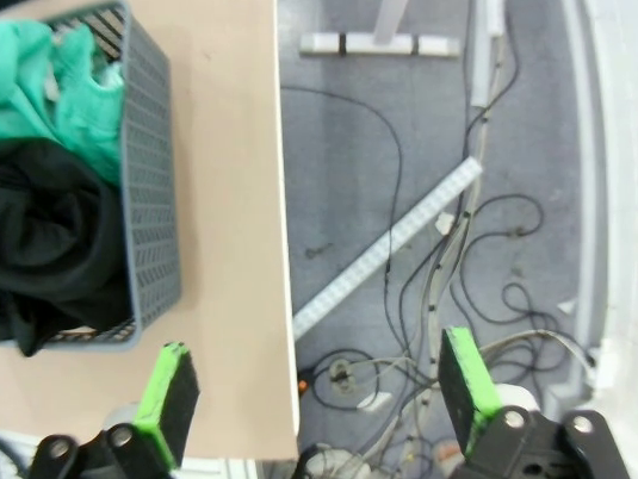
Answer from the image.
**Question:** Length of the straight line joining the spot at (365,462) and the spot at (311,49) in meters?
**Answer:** 1.22

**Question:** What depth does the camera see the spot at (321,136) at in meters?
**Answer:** 1.12

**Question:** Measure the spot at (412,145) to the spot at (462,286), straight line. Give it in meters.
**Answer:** 0.40

